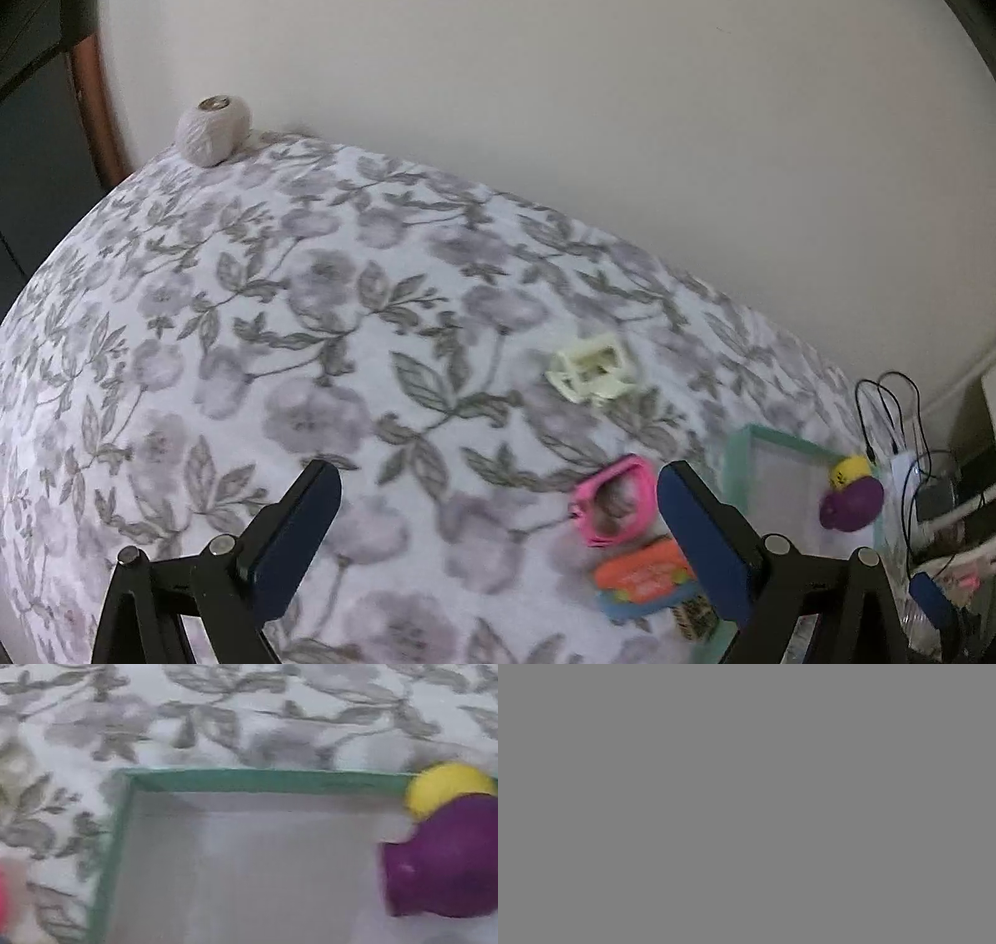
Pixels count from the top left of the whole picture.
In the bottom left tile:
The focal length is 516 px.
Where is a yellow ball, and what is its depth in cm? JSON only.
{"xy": [450, 787], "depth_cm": 22.3}
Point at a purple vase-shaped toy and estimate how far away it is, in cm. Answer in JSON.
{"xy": [459, 860], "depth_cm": 19.9}
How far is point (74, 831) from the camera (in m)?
0.264
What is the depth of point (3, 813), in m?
0.272
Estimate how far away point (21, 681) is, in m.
0.340
